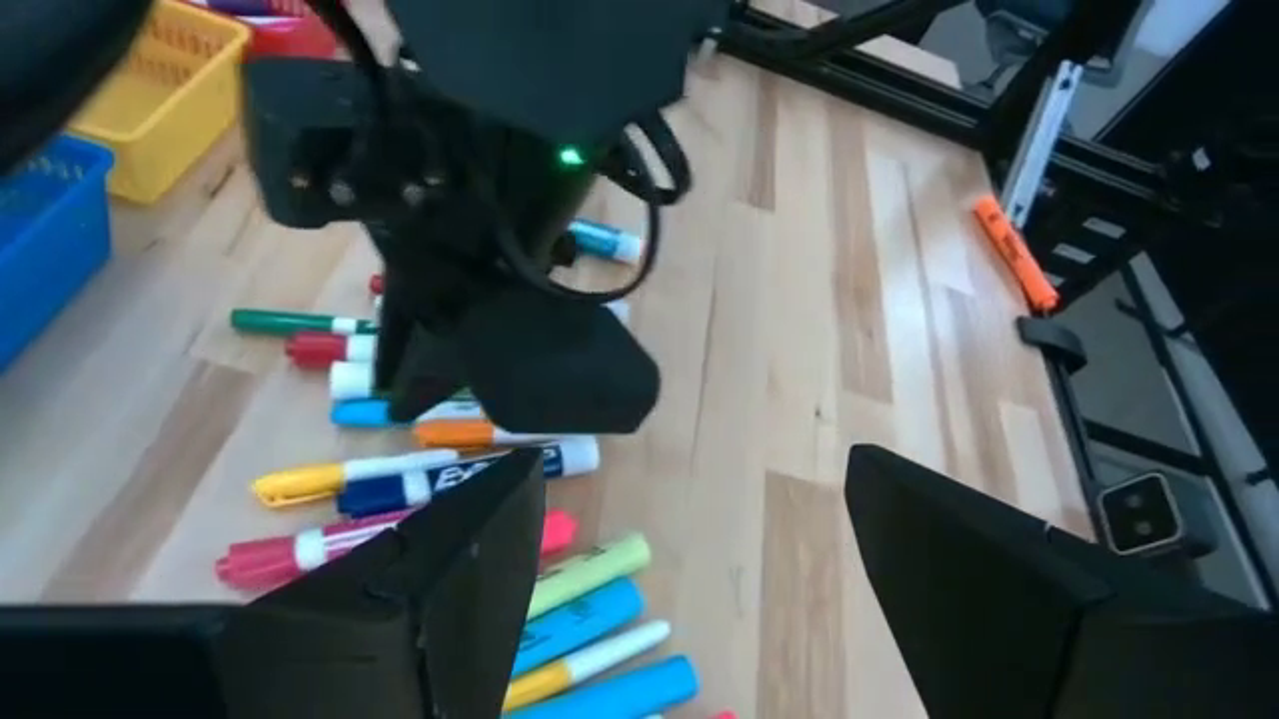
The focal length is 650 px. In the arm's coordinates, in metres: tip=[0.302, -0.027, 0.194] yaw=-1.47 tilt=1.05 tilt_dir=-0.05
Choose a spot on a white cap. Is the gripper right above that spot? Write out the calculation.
White cap: pixel (348, 372)
Spot straight below the gripper: (544, 717)
Gap right in the image ≈ -0.112 m
Gap up in the image ≈ 0.137 m
Image right, in the arm's axes = (cos(yaw), sin(yaw)) = (cos(-1.47), sin(-1.47)) = (0.101, -0.995)
Image up, in the arm's axes = (-sin(yaw), cos(yaw)) = (0.995, 0.101)
Move = gap right × image right + gap up × image up = -0.112 × (0.101, -0.995) + 0.137 × (0.995, 0.101) = (0.125, 0.125) m
Goal = tip + move = (0.302, -0.027) + (0.125, 0.125) = (0.427, 0.098) m
Length of the move = √(0.125² + 0.125²) = 0.177 m
Lined up (within 0.02 m)? 0.177 ≥ 0.02, so no
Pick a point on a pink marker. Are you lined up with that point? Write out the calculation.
Pink marker: pixel (264, 562)
Spot straight below the gripper: (544, 717)
Gap right in the image ≈ -0.119 m
Gap up in the image ≈ 0.045 m
Image right, in the arm's axes = (cos(yaw), sin(yaw)) = (cos(-1.47), sin(-1.47)) = (0.101, -0.995)
Image up, in the arm's axes = (-sin(yaw), cos(yaw)) = (0.995, 0.101)
Move = gap right × image right + gap up × image up = -0.119 × (0.101, -0.995) + 0.045 × (0.995, 0.101) = (0.033, 0.123) m
Goal = tip + move = (0.302, -0.027) + (0.033, 0.123) = (0.335, 0.096) m
Length of the move = √(0.033² + 0.123²) = 0.127 m
Lined up (within 0.02 m)? 0.127 ≥ 0.02, so no
